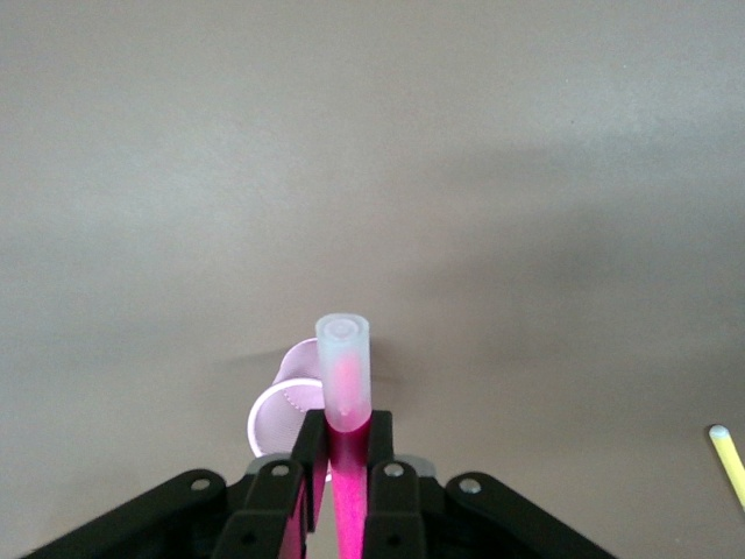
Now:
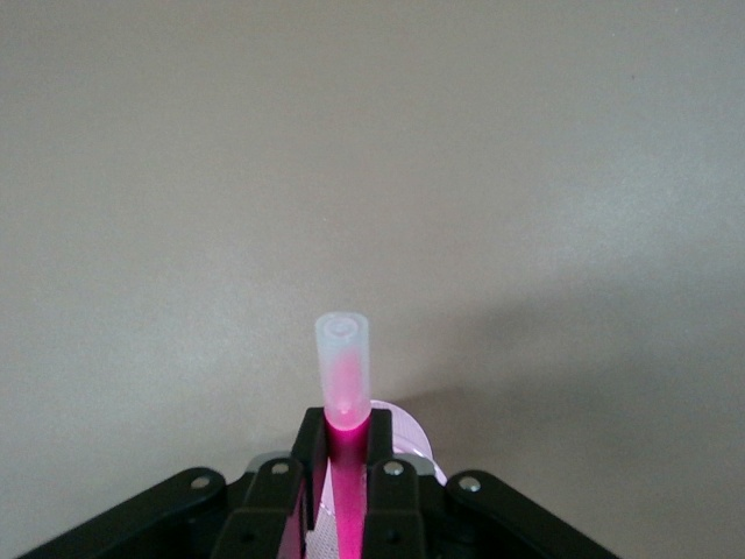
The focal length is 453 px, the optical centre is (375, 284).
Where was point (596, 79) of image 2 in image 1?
[542, 117]
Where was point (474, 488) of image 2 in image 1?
on the gripper
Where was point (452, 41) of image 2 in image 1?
[431, 63]
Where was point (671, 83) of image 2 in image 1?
[600, 130]
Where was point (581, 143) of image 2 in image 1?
[517, 170]
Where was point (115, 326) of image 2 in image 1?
[147, 263]
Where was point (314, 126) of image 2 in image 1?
[308, 124]
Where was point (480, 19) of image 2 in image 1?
[459, 45]
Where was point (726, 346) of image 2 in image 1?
[581, 332]
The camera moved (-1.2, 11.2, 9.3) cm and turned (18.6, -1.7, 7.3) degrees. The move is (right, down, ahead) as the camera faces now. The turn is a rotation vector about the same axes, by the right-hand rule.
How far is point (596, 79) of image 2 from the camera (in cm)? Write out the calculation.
Match in image 1: (542, 117)
Lens distortion: small
Corrected for the turn = (542, 117) rotated by (-18.6, 1.7, -7.3) degrees = (533, 251)
Disparity in y = 251 - 79 = 172 px
Pixels from centre = 251 - 284 = -33 px
Depth = (focal length · move down - pixels from centre · move ahead) / disparity = (453 · 11.2 - (-33) · 9.3) / 172 = (5073.6 - (-306.9)) / 172 = 5380.5 / 172 = 31.3 cm
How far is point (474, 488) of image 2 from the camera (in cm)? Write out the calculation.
Match in image 1: it moves with the camera, so can't triangulate
Depth by eye ≈ 10.8 cm
